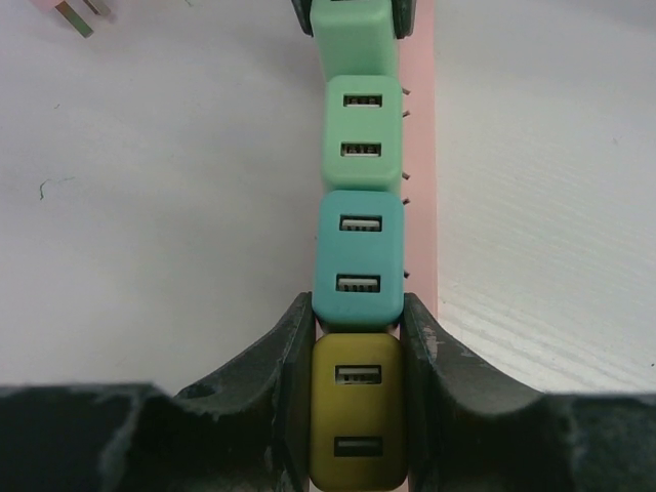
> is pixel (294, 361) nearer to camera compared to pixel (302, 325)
yes
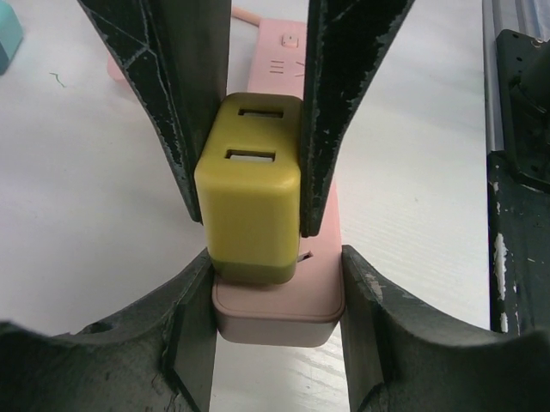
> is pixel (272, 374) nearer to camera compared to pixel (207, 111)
no
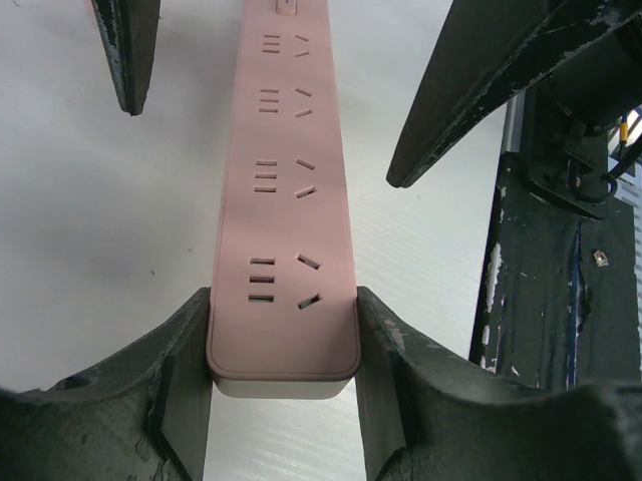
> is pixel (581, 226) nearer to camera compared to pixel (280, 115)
no
